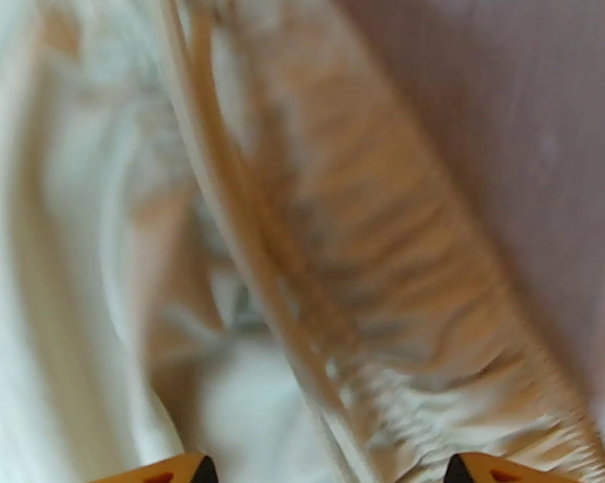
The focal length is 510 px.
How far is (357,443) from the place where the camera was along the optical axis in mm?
135

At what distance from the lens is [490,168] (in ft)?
0.403

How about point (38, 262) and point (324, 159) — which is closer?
point (324, 159)

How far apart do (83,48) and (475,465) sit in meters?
0.153

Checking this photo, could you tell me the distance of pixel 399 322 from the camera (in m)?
0.129

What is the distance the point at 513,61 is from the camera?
116 mm

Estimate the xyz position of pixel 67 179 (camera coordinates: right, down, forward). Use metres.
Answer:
(-0.076, -0.019, 0.148)

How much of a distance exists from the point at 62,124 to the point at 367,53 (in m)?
0.097

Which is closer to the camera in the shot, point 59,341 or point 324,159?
point 324,159

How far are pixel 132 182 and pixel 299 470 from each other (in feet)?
0.334

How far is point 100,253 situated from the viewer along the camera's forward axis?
0.493 ft

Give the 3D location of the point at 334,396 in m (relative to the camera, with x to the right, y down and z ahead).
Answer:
(0.009, 0.043, 0.134)

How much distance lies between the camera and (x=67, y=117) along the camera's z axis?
0.470 feet

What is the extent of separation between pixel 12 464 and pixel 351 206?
19.9cm

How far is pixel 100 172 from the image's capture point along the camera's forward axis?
0.145 metres

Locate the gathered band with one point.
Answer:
[418, 281]

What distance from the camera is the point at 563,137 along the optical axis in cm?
11.7
